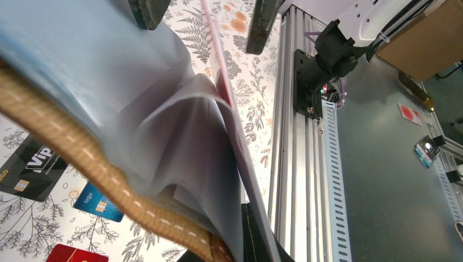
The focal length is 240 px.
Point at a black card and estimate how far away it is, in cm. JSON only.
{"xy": [34, 166], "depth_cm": 26.2}
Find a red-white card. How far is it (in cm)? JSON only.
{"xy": [410, 114], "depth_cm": 70.6}
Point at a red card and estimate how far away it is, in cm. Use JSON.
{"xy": [65, 251], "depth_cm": 24.0}
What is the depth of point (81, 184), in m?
0.274
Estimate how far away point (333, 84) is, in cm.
59.6
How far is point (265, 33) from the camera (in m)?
0.077
